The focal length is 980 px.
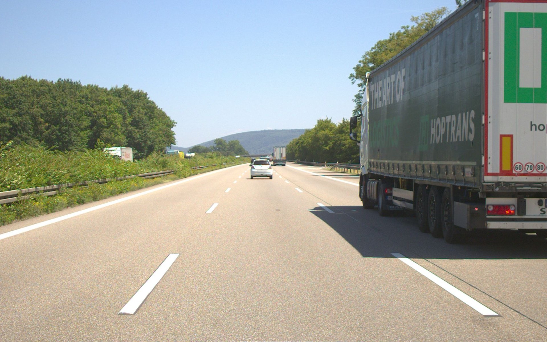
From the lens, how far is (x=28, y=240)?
18.4 meters

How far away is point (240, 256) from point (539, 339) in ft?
24.7

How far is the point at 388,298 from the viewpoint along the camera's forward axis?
10731mm

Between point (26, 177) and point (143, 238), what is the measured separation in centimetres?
876

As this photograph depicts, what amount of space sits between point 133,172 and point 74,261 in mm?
32470

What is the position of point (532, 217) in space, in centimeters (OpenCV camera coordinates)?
(360, 68, 1351)

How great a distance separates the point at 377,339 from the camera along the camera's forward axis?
27.0ft

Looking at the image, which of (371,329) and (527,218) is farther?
(527,218)

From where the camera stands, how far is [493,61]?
46.7 feet

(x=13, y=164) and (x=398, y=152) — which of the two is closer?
(x=398, y=152)

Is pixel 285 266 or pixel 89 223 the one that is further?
pixel 89 223

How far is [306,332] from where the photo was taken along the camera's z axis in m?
8.69

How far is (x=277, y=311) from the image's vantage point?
979 centimetres

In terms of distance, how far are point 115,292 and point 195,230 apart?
943cm

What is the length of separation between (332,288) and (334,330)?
2851 millimetres

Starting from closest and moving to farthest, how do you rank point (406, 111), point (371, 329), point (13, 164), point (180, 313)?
point (371, 329)
point (180, 313)
point (406, 111)
point (13, 164)

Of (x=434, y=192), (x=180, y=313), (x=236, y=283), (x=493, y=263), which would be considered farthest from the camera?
(x=434, y=192)

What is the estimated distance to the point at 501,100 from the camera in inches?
539

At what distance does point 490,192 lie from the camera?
589 inches

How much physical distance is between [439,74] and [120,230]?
292 inches

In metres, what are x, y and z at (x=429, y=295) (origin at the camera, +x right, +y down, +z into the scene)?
(1.77, 1.42, 10.94)

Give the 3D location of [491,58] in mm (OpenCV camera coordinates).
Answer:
(3277, -1614, 14539)

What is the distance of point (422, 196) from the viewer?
68.1ft
